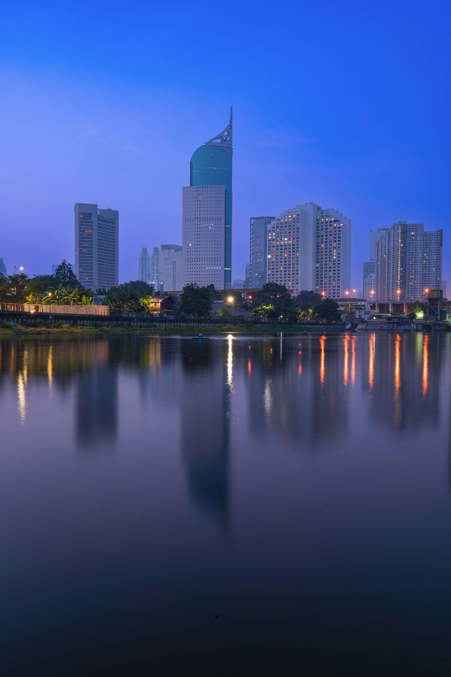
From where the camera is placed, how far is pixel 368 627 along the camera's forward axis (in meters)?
4.25

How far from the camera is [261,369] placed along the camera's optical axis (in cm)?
2811

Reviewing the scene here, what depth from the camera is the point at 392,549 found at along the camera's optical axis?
5566 millimetres

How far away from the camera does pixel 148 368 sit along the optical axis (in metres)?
27.1

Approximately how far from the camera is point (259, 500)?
709 centimetres

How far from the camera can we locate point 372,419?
45.1 feet

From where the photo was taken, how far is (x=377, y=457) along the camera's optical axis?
31.9 ft

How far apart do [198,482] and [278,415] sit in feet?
21.2

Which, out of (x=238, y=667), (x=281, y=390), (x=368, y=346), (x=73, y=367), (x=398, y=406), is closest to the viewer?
(x=238, y=667)

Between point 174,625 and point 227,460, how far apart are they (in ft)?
16.7

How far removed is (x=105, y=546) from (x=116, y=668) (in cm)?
187

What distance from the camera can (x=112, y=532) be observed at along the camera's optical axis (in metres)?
5.89

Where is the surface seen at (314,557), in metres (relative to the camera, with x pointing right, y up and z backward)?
(1.15, -2.83, -5.34)

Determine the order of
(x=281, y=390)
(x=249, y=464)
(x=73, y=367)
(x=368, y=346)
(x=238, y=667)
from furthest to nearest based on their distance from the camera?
(x=368, y=346) > (x=73, y=367) > (x=281, y=390) > (x=249, y=464) > (x=238, y=667)

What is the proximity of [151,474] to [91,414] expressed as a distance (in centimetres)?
615

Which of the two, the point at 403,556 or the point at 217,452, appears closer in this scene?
the point at 403,556

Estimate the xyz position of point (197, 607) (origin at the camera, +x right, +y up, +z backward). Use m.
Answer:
(-0.31, -2.89, -4.42)

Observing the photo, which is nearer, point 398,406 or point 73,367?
point 398,406

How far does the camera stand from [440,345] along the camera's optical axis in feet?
229

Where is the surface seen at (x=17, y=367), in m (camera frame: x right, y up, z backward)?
(-13.24, -1.83, -26.27)

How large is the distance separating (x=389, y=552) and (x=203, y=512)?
276 cm

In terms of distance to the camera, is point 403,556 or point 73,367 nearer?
point 403,556

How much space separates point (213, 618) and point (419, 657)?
6.63ft
